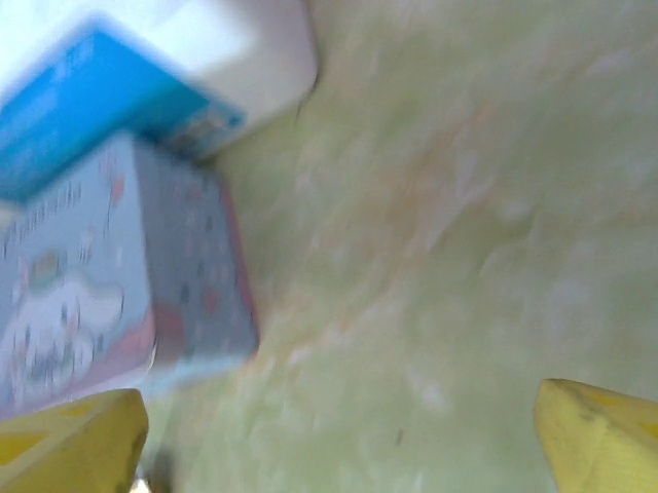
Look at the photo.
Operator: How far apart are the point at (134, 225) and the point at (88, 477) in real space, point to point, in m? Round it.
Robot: Approx. 0.14 m.
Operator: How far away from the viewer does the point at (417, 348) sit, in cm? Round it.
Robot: Approx. 19 cm.
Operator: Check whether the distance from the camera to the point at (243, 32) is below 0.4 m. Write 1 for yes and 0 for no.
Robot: 1
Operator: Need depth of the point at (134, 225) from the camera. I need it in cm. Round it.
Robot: Approx. 19 cm.
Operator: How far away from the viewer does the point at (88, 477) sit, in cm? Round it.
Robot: Approx. 7 cm.
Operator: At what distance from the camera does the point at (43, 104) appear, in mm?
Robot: Approx. 201 mm.
